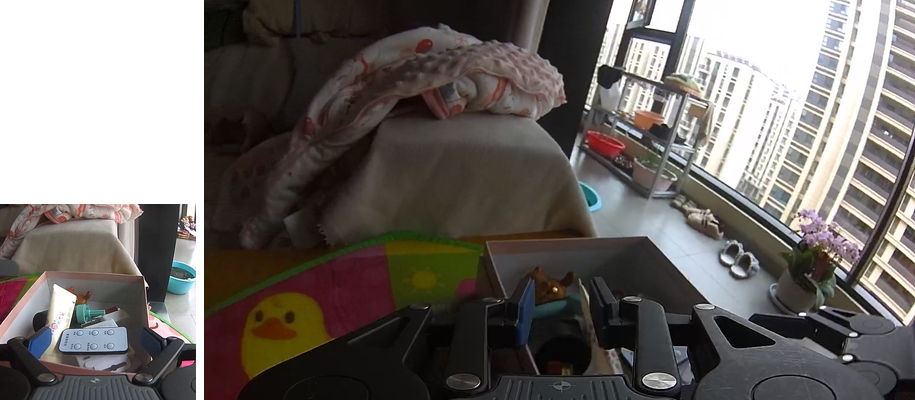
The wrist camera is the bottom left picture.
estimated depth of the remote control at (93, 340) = 198 millimetres
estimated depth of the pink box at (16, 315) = 228 millimetres
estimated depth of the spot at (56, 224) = 403 millimetres
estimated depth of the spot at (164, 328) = 281 millimetres
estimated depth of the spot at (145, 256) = 919 millimetres
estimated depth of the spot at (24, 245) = 388 millimetres
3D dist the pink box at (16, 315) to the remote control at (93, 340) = 123 millimetres
